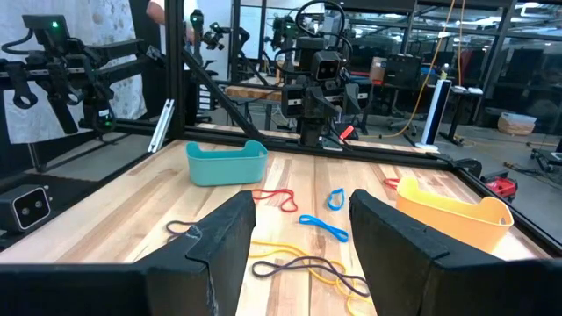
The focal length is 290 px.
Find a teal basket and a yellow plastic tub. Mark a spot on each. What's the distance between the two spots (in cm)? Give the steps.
Teal basket: at (221, 167), depth ≈ 52.0 cm
Yellow plastic tub: at (477, 224), depth ≈ 38.6 cm
Difference in the image plane ≈ 38.2 cm
Depth difference = 52.0 - 38.6 = 13.4 cm
Total distance = sqrt(difference in the image plane^2 + depth difference^2) = sqrt(38.2^2 + 13.4^2) = 40.5 cm
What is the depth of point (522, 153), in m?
3.966
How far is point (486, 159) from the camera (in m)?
3.543
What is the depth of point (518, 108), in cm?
431.5
